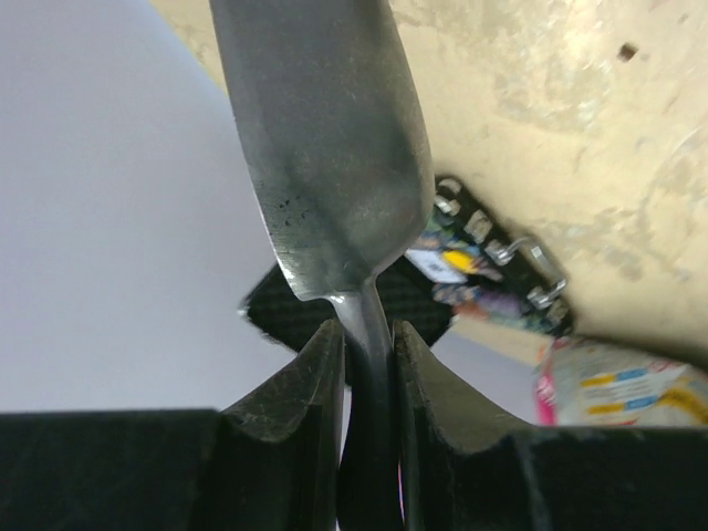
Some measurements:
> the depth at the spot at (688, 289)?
17.3 inches
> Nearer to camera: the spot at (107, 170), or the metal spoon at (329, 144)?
the metal spoon at (329, 144)
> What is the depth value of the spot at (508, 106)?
14.4 inches
